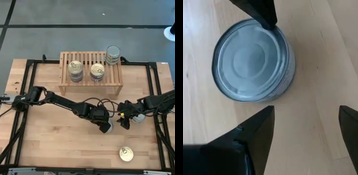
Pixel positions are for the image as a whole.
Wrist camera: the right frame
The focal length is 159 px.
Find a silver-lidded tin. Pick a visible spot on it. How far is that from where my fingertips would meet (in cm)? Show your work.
Where the fingertips would meet: at (307, 114), depth ≈ 10.9 cm
Silver-lidded tin: at (254, 61), depth ≈ 17.3 cm
Ahead = object depth - fingertip depth = 17.3 - 10.9 = 6.4 cm
Right of the fingertips ≈ -5.2 cm
Down from the fingertips ≈ -4.7 cm
Distance = sqrt(ahead^2 + right^2 + down^2) = sqrt(6.4^2 + (-5.2)^2 + (-4.7)^2) = 9.5 cm
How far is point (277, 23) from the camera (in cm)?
19.0
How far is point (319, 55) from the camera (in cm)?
17.0
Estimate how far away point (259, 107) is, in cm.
18.3
